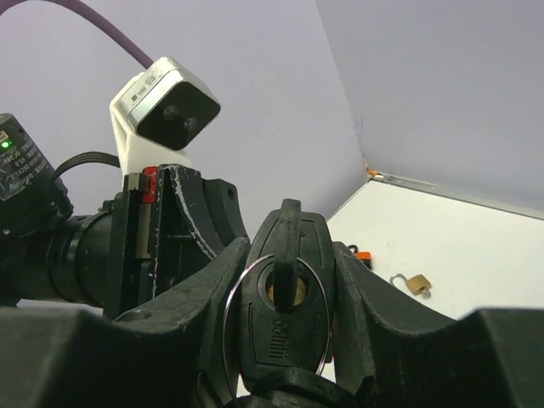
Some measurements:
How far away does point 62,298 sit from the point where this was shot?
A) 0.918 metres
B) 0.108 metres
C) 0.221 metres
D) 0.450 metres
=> C) 0.221 metres
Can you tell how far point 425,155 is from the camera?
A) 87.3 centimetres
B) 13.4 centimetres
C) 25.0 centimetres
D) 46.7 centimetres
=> A) 87.3 centimetres
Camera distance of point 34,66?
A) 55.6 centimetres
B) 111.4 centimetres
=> A) 55.6 centimetres
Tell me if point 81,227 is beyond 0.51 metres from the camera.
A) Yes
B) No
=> B) No
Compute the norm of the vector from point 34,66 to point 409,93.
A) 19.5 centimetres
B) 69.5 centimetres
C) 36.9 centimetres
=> B) 69.5 centimetres
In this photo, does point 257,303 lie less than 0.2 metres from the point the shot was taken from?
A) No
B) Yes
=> B) Yes
